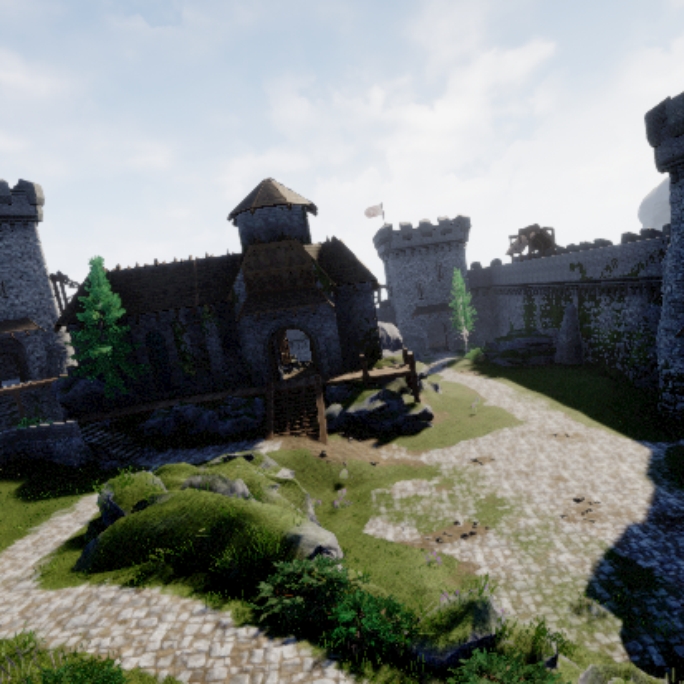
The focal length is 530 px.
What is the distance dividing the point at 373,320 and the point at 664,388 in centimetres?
1930

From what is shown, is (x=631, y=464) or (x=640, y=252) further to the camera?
(x=640, y=252)

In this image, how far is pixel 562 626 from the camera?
12.8m

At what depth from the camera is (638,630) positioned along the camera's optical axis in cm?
1225

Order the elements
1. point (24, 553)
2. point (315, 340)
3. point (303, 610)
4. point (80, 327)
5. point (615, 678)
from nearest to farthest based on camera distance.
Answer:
point (615, 678) < point (303, 610) < point (24, 553) < point (315, 340) < point (80, 327)

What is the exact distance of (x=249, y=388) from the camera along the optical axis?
35.6 meters

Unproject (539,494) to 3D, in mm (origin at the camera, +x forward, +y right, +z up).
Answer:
(21112, 8299, -6428)

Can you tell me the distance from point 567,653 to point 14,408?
1965 inches

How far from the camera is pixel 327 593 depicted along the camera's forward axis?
11290 mm

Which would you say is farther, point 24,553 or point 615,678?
point 24,553

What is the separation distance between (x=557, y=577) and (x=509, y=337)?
42.8 m

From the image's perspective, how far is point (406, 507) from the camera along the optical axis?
22.1m

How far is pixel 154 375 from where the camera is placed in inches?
1518

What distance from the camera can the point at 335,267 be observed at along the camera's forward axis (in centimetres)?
3846

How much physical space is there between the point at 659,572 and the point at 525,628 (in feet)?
22.0

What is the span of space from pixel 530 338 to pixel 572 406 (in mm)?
19520

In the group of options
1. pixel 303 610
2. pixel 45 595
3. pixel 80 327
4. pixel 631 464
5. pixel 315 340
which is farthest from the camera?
pixel 80 327

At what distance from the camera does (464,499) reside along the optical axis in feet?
71.8

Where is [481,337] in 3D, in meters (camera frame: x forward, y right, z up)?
(71.00, 19.06, 0.43)

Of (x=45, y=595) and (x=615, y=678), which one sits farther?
(x=45, y=595)

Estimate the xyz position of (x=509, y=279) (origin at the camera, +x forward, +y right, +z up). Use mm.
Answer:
(65283, 20907, 7545)

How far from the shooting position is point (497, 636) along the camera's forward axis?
33.0 feet

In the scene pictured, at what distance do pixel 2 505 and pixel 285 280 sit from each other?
767 inches
